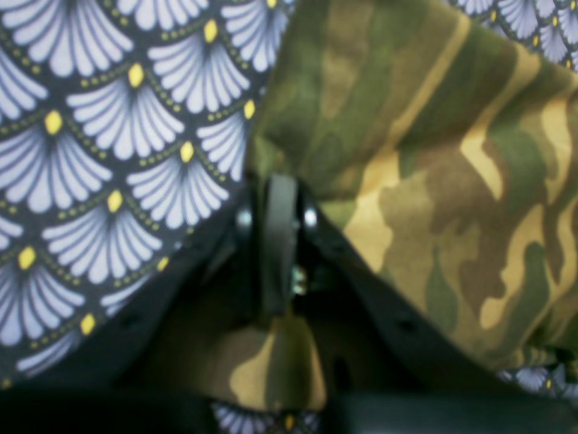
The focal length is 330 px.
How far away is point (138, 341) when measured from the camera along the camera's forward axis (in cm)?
5.7

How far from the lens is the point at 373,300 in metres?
0.070

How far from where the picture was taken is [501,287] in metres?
0.153

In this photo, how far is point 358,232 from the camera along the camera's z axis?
12.4 cm

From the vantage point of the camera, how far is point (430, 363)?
0.057m

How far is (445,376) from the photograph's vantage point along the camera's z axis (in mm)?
55

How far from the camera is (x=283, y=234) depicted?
0.328 feet
